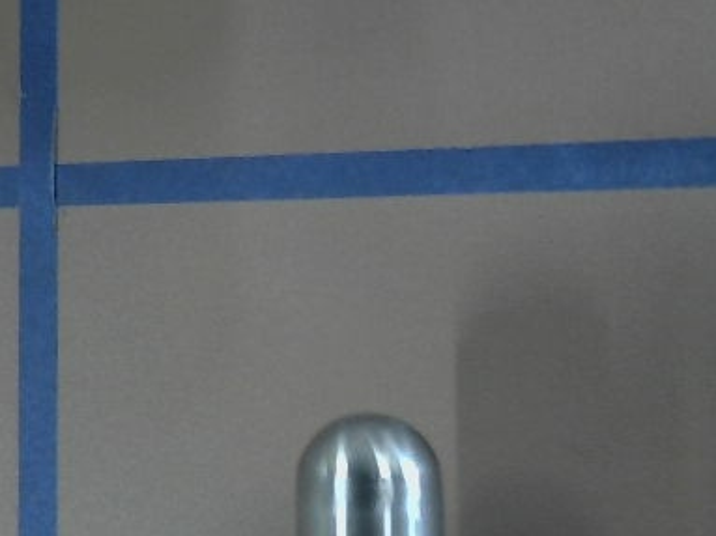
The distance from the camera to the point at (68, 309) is 7.8 inches.
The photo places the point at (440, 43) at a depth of 7.3 inches.
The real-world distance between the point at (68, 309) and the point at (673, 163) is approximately 5.3 inches.
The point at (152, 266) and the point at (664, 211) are 4.3 inches apart.
